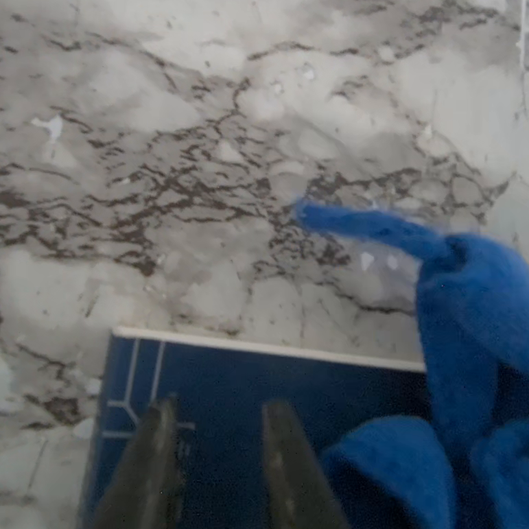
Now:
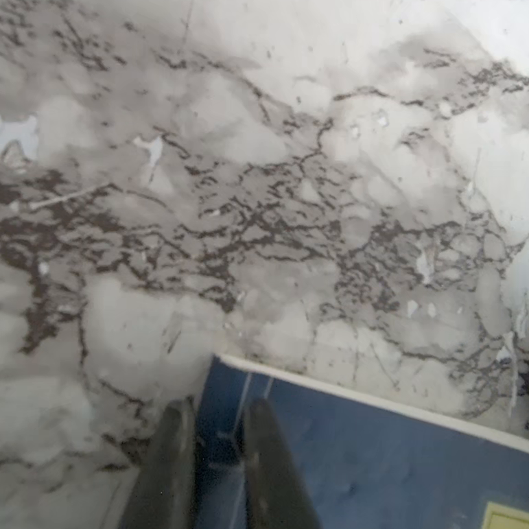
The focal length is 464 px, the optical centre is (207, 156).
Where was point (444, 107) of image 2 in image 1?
[385, 52]
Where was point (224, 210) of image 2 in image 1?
[134, 178]
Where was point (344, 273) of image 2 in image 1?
[278, 230]
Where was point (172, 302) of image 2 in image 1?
[86, 268]
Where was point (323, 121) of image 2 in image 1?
[238, 82]
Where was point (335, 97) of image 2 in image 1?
[250, 56]
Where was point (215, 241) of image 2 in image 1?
[127, 208]
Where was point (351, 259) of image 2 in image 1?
[286, 215]
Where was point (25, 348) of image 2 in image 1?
out of view
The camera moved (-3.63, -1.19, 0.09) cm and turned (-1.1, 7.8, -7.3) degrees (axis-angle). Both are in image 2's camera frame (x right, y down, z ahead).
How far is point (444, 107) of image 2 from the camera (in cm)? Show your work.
Same point in image 1: (385, 52)
Lens distortion: small, but non-square pixels can throw off triangulation
Depth by eye ≈ 14.5 cm
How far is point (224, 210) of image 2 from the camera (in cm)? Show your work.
Same point in image 1: (134, 178)
Lens distortion: small
With the camera's turn undone = (134, 178) rotated by (1.1, -7.8, 7.3) degrees = (66, 156)
Parallax in x = 66 − 224 = -158 px
Pixels from centre = 66 − 207 = -141 px
Depth = (focal length × move right − pixels from centre × move ahead) ÷ parallax = (464 × (-3.63) − (-141) × 0.09) ÷ (-158) = (-1684.32 − (-12.69)) ÷ (-158) = -1671.63 ÷ (-158) = 10.6 cm
